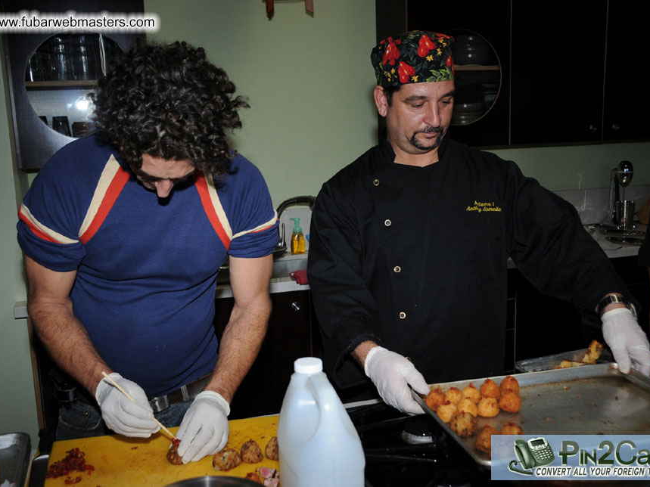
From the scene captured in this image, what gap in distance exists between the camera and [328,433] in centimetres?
82

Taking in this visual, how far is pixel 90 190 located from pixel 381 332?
2.86 ft

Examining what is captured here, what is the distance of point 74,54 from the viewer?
262cm

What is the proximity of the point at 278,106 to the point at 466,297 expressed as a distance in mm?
1871

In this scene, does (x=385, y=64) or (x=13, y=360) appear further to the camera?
(x=13, y=360)

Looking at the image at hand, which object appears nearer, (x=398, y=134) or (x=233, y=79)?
(x=398, y=134)

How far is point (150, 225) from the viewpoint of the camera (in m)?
1.48

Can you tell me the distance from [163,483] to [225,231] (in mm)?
689

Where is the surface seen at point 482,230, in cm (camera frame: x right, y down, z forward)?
(49, -4, 170)

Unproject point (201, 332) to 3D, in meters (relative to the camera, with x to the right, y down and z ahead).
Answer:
(-0.37, 0.27, 1.64)

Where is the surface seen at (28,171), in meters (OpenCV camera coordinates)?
(-1.53, -0.37, 2.82)

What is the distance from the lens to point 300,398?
865 mm

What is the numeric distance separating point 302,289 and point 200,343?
3.63ft

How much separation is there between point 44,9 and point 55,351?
1789 millimetres

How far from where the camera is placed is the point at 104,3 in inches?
100

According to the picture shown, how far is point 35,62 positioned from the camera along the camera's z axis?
8.40ft

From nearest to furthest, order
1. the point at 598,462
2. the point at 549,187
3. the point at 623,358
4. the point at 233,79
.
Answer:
the point at 598,462 → the point at 623,358 → the point at 233,79 → the point at 549,187

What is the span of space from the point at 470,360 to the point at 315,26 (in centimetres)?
220

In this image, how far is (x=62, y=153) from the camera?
4.77 feet

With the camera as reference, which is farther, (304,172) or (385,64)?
(304,172)

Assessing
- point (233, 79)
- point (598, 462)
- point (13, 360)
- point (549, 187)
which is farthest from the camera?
point (549, 187)

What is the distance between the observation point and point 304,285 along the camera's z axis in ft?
8.91

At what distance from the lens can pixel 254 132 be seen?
312 cm
